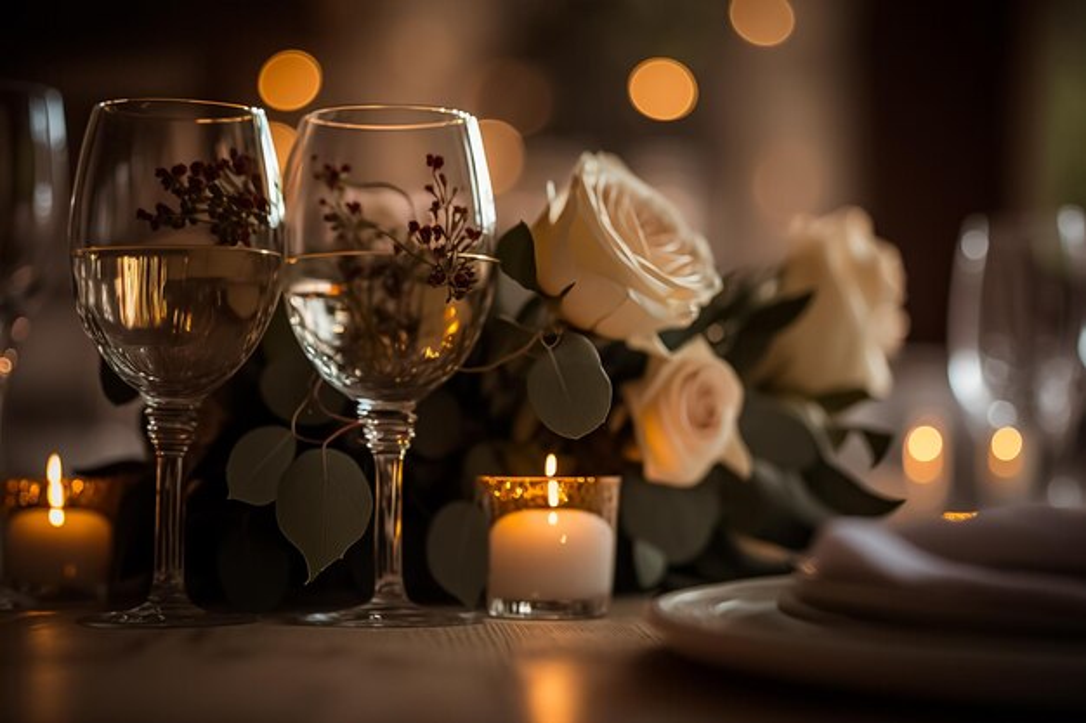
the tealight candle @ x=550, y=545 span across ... 0.047m.
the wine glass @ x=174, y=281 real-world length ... 0.183m.
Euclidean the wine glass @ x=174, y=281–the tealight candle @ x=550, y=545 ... 0.173m.
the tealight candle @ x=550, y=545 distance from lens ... 0.799m.
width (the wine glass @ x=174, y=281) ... 0.071m.
